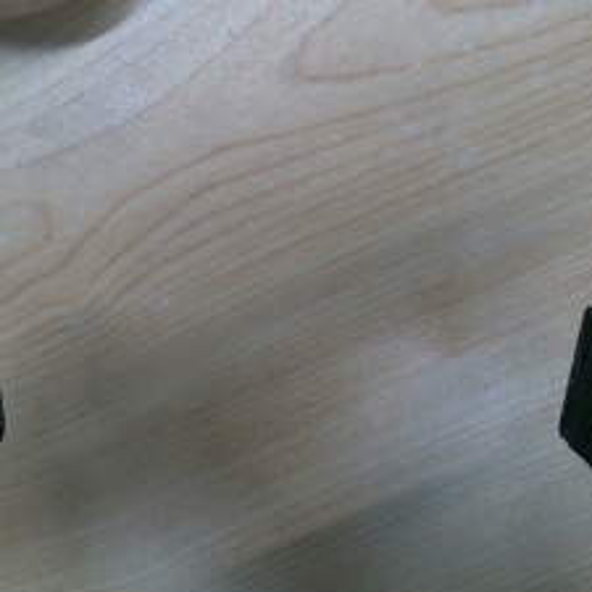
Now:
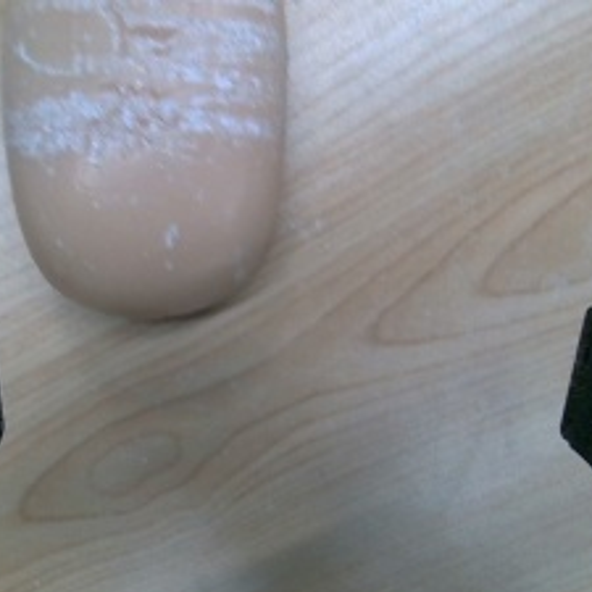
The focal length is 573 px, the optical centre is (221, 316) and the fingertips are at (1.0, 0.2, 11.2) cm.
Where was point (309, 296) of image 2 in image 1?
[209, 11]
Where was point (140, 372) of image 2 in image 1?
[4, 117]
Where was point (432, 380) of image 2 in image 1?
[372, 129]
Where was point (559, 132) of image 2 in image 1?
out of view
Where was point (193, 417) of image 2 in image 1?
[65, 180]
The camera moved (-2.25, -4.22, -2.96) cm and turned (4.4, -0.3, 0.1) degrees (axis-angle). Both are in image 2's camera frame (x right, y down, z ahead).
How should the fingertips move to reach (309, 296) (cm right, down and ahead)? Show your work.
Same point in image 1: (209, 11)
Lens distortion: small
With the camera's turn undone = (209, 11) rotated by (-4.4, 0.3, -0.1) degrees = (212, 65)
Disparity in y = 65 - 296 = -231 px
Pixels from centre = 65 - 316 = -251 px
Depth = (focal length · move down - pixels from centre · move ahead) / disparity = (573 · (-4.22) - (-251) · (-2.96)) / (-231) = (-2418.06 - 742.96) / (-231) = -3161.02 / (-231) = 13.7 cm
Right of the camera = (x - centre x) · depth / focal length = (309 - 221) · 13.7 / 573 = 2.1 cm
Down from the camera = (y - centre y) · depth / focal length = (296 - 316) · 13.7 / 573 = -0.5 cm
Offset = (right, down, depth) - fingertips = (2.1, -0.5, 13.7) - (1.0, 0.2, 11.2) = (1.1, -0.7, 2.5) cm
Would the fingertips close on that exact spot? no
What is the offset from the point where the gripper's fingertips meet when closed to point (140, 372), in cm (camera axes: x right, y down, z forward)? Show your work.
Same point in image 1: (4, 117)
Lens distortion: small
With the camera's turn undone = (4, 117) rotated by (-4.4, 0.3, -0.1) degrees = (12, 166)
Disparity in y = 166 - 372 = -206 px
Pixels from centre = 166 - 316 = -150 px
Depth = (focal length · move down - pixels from centre · move ahead) / disparity = (573 · (-4.22) - (-150) · (-2.96)) / (-206) = (-2418.06 - 444) / (-206) = -2862.06 / (-206) = 13.9 cm
Right of the camera = (x - centre x) · depth / focal length = (140 - 221) · 13.9 / 573 = -2.0 cm
Down from the camera = (y - centre y) · depth / focal length = (372 - 316) · 13.9 / 573 = 1.4 cm
Offset = (right, down, depth) - fingertips = (-2.0, 1.4, 13.9) - (1.0, 0.2, 11.2) = (-3.0, 1.2, 2.7) cm
Would the fingertips close on that exact spot? no
